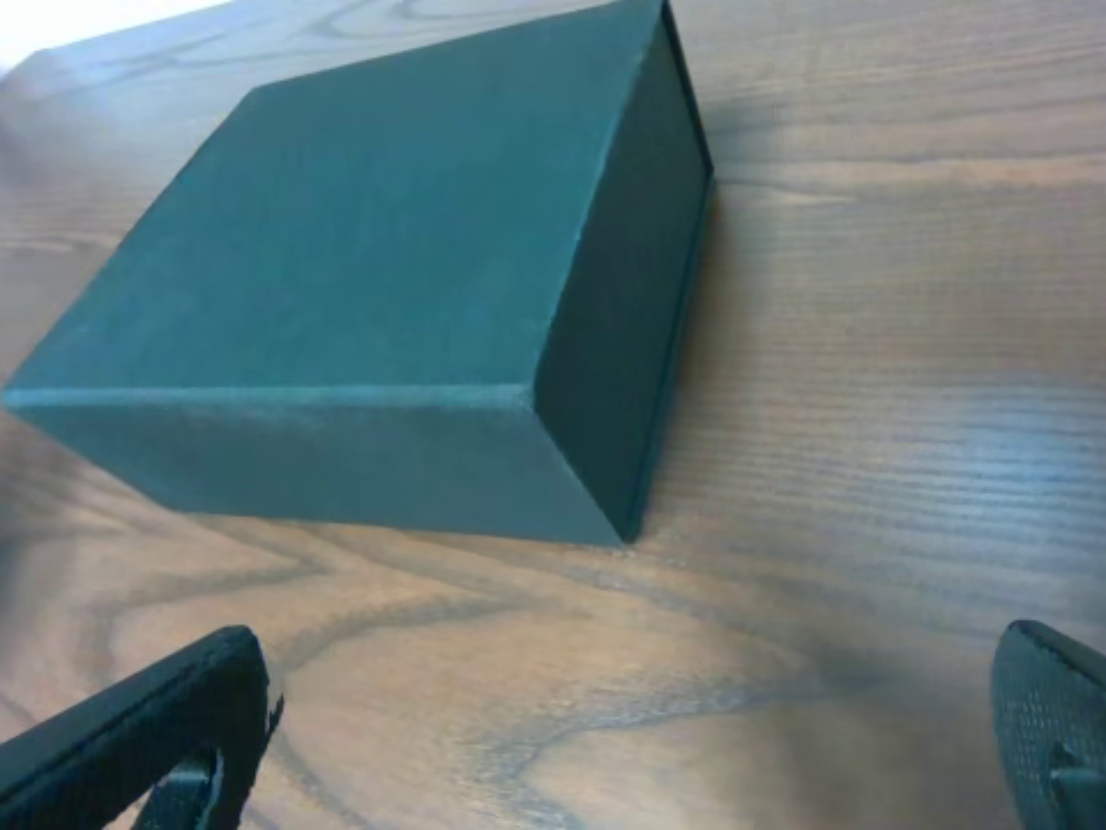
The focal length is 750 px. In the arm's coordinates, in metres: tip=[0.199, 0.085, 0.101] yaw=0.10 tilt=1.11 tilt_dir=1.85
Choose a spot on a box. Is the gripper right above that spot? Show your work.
Box: at (360, 344)
Spot straight below the gripper: (774, 827)
Offset right in the image ≈ -0.084 m
Offset up in the image ≈ 0.107 m
Image right, in the arm's axes = (cos(yaw), sin(yaw)) = (cos(0.10), sin(0.10)) = (0.995, 0.100)
Image up, in the arm's axes = (-sin(yaw), cos(yaw)) = (-0.100, 0.995)
Move = offset right × image right + offset up × image up = -0.084 × (0.995, 0.100) + 0.107 × (-0.100, 0.995) = (-0.094, 0.098) m
Target = tip + move = (0.199, 0.085) + (-0.094, 0.098) = (0.105, 0.183) m
Length of the move = √((-0.094)² + 0.098²) = 0.136 m
Lined up (within 0.02 m)? 0.136 ≥ 0.02, so no
